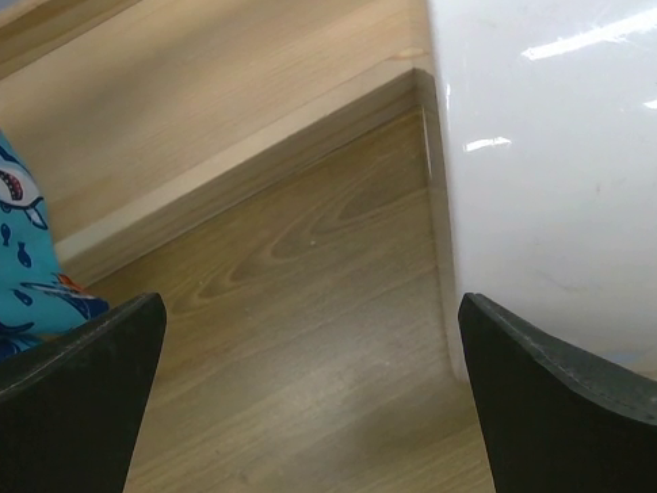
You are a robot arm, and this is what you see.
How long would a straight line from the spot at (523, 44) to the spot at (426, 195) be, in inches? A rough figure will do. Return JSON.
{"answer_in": 10}
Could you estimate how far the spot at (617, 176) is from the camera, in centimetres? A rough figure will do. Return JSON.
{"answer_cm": 14}
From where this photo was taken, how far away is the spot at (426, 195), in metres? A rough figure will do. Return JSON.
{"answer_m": 0.39}
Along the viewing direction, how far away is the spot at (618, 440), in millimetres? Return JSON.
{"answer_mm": 68}
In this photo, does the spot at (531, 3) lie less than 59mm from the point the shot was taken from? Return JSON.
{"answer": false}
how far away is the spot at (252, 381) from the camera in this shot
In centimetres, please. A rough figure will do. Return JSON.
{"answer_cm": 38}
